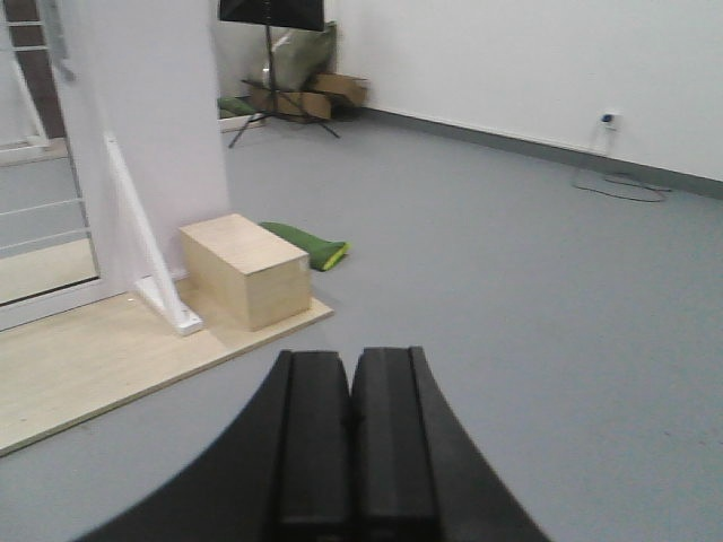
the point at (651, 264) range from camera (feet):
7
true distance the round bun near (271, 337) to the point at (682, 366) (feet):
No round bun in view.
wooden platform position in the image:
(103, 361)
